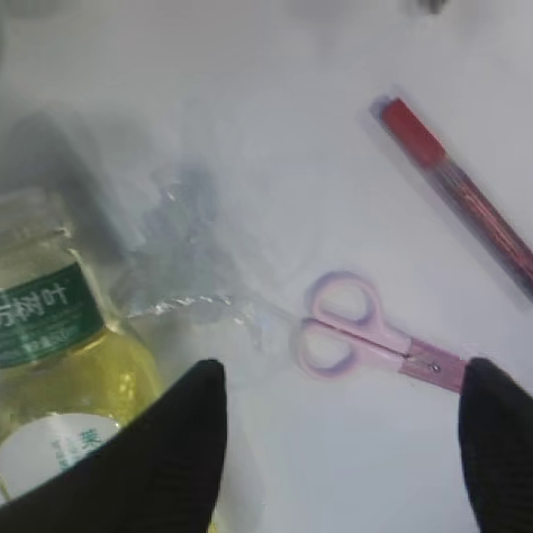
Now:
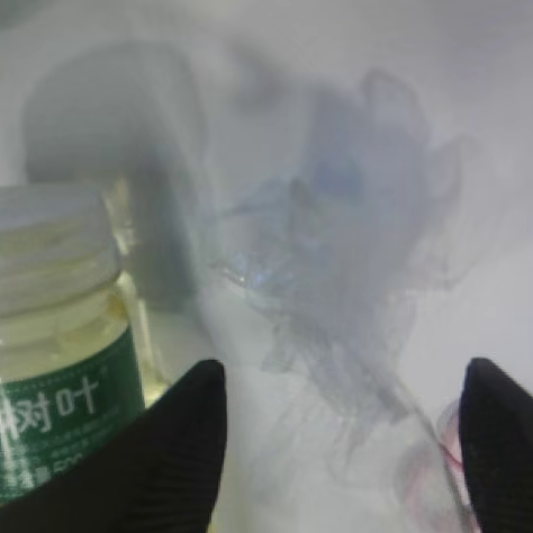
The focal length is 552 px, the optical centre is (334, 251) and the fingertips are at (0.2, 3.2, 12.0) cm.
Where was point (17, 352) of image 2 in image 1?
[11, 271]
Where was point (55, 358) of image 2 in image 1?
[35, 274]
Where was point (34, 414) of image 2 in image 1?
[32, 305]
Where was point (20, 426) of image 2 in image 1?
[26, 313]
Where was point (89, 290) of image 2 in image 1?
[47, 234]
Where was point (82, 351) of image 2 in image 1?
[51, 269]
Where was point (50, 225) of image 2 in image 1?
[18, 201]
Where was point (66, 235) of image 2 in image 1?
[28, 204]
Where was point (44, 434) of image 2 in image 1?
[41, 316]
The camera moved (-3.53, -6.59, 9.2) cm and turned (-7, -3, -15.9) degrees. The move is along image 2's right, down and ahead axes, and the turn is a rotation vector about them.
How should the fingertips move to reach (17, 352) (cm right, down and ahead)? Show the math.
In image 1: (11, 271)
Lens distortion: small
With the camera's turn undone = (11, 271) rotated by (7, 3, 15.9) degrees = (61, 121)
Shift in y = 121 − 352 = -231 px
Pixels from centre = 121 − 251 = -130 px
Depth = (focal length × move down − pixels from centre × move ahead) / shift = (552 × (-6.59) − (-130) × 9.2) / (-231) = (-3637.68 − (-1196)) / (-231) = -2441.68 / (-231) = 10.6 cm
Right of the camera = (x − centre x) × depth / focal length = (17 − 334) × 10.6 / 552 = -6.1 cm
Down from the camera = (y − centre y) × depth / focal length = (352 − 251) × 10.6 / 552 = 1.9 cm
From the fingertips = (right, down, depth) − fingertips = (-6.1, 1.9, 10.6) − (0.2, 3.2, 12.0) = (-6.3, -1.3, -1.4) cm
Would closing now pinch that exact spot? no
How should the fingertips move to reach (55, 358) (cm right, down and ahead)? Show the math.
In image 1: (35, 274)
Lens distortion: small
With the camera's turn undone = (35, 274) rotated by (7, 3, 15.9) degrees = (82, 130)
Shift in y = 130 − 358 = -228 px
Pixels from centre = 130 − 251 = -121 px
Depth = (focal length × move down − pixels from centre × move ahead) / shift = (552 × (-6.59) − (-121) × 9.2) / (-228) = (-3637.68 − (-1113.2)) / (-228) = -2524.48 / (-228) = 11.1 cm
Right of the camera = (x − centre x) × depth / focal length = (55 − 334) × 11.1 / 552 = -5.6 cm
Down from the camera = (y − centre y) × depth / focal length = (358 − 251) × 11.1 / 552 = 2.2 cm
From the fingertips = (right, down, depth) − fingertips = (-5.6, 2.2, 11.1) − (0.2, 3.2, 12.0) = (-5.8, -1.0, -0.9) cm
Would closing now pinch that exact spot? no
